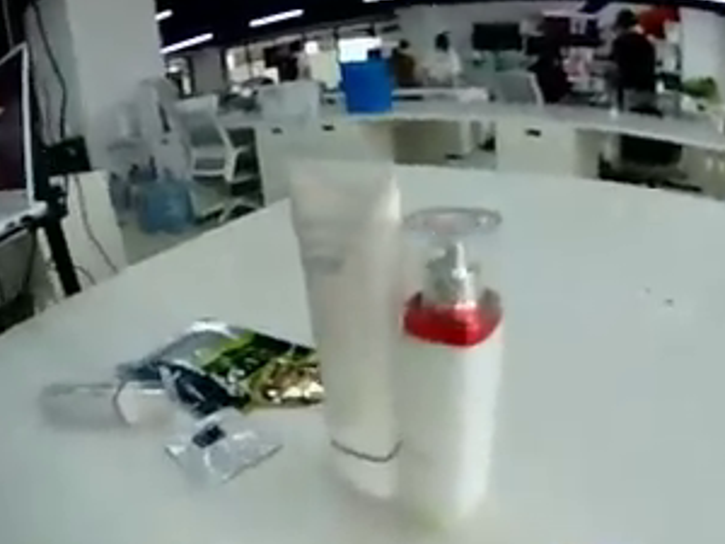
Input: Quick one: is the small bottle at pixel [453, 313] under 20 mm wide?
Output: nope
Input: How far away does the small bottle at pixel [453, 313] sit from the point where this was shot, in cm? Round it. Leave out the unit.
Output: 20
